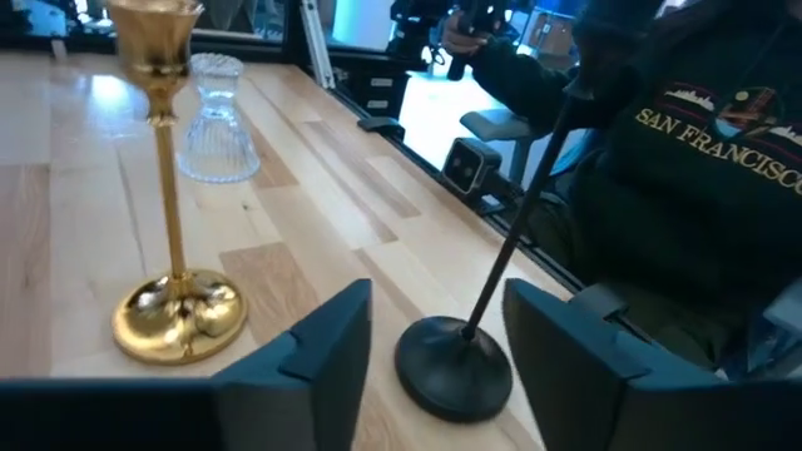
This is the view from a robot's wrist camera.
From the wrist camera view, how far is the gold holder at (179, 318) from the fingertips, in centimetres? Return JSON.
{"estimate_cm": 16.7}

